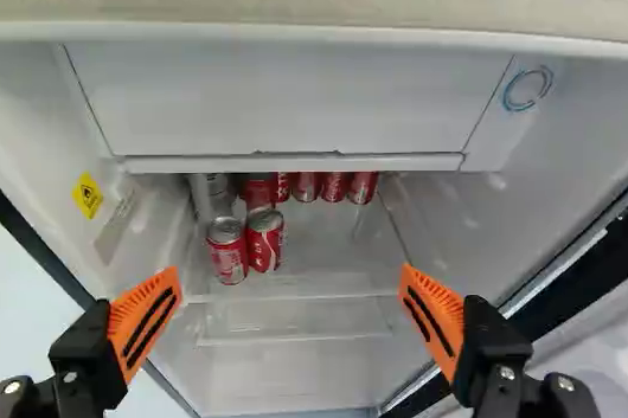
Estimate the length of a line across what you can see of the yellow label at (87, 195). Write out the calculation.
Real size ~ 3.1 cm
Opposite edges: (77, 180), (97, 210)
Apparent size = sqrt((97 - 77)**2 + (210 - 180)**2) = 36 px
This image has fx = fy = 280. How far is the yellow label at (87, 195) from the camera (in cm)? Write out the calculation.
Depth = focal length * real size / apparent size = 280 * 3.1 / 36 = 24.1 cm
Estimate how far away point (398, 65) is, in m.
0.210
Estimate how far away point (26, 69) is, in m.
0.171
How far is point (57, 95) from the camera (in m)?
0.196
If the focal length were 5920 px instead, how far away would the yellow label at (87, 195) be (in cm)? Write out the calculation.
Depth = focal length * real size / apparent size = 5920 * 3.1 / 36 = 509.8 cm
